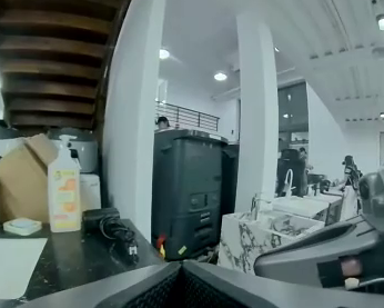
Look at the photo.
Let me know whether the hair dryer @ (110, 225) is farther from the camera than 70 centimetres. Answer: no
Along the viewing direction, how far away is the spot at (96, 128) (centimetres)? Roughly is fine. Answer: around 230 centimetres
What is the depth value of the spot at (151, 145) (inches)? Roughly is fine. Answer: around 37 inches
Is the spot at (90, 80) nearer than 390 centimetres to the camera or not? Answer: yes
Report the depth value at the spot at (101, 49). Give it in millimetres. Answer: around 1567 millimetres
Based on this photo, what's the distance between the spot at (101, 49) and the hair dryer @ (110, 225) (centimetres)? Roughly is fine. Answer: around 193 centimetres
